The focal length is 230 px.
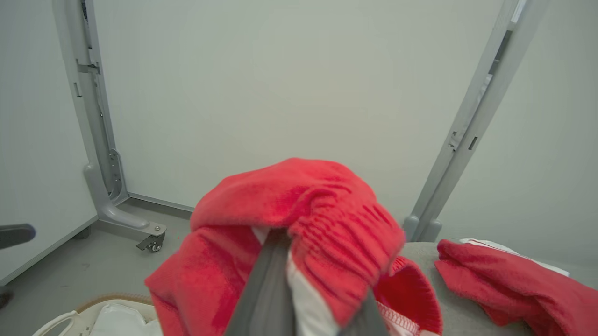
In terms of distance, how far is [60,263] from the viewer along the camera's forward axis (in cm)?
61.1

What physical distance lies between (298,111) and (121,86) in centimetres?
51.5

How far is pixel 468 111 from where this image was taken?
1.792ft

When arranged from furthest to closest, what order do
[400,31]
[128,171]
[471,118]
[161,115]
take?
1. [128,171]
2. [161,115]
3. [471,118]
4. [400,31]

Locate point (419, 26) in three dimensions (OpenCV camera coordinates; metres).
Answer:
(0.259, -0.304, 0.481)

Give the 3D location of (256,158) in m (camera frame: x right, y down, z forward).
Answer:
(-0.124, -0.027, 0.677)

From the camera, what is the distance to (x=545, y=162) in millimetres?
559

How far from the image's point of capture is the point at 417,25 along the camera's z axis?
481 mm

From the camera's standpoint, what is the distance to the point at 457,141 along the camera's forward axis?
57.8 centimetres

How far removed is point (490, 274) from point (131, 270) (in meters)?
0.806

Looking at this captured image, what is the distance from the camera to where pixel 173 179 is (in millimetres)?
751

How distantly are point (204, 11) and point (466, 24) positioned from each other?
0.578 m

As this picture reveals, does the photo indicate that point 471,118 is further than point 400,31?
Yes

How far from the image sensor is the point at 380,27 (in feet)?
1.610

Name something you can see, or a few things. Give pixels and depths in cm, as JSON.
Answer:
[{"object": "cloth", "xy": [290, 200], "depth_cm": 7.8}]

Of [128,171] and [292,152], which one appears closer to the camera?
[292,152]

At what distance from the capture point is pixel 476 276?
11.31 inches

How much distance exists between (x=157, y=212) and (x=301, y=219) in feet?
3.141
